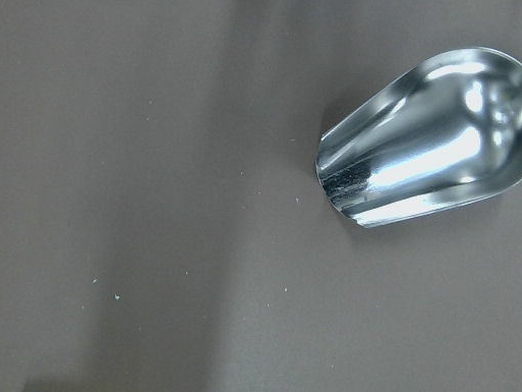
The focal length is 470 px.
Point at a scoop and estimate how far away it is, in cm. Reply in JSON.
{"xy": [455, 132], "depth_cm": 30.8}
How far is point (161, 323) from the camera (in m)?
0.329
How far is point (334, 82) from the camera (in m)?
0.338
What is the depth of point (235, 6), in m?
0.341
